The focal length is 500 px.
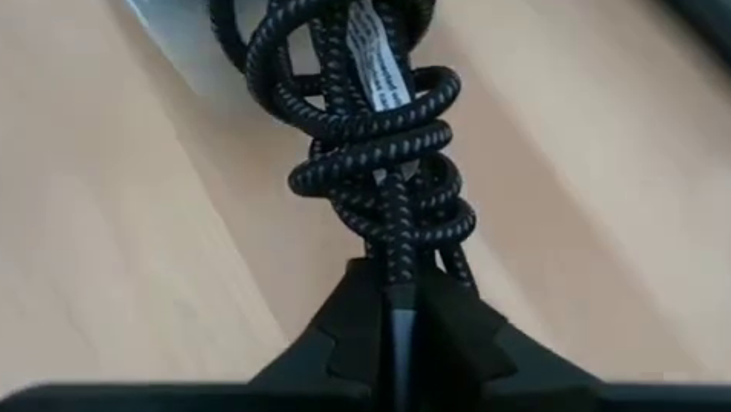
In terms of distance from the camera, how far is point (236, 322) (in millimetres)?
200

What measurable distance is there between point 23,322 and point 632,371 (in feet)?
0.812

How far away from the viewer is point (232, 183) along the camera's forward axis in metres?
0.218

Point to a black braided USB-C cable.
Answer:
(368, 100)

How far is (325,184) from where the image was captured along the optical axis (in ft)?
0.324

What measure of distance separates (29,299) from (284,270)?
10.6 centimetres

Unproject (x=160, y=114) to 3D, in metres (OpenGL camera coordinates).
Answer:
(-0.095, 0.043, -0.226)

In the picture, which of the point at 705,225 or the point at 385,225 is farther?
the point at 705,225

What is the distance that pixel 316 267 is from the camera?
208 mm

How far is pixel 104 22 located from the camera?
240mm

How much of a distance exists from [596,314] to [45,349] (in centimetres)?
22.5

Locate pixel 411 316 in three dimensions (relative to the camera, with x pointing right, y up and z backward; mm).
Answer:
(8, -18, -83)

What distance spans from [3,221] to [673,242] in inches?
11.45

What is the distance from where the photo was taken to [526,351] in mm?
69

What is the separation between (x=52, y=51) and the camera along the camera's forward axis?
23.3 centimetres

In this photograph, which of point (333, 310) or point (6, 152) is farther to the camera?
point (6, 152)

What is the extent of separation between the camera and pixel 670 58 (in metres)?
0.247

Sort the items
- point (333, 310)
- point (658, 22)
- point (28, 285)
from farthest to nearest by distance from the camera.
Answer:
point (658, 22) > point (28, 285) > point (333, 310)
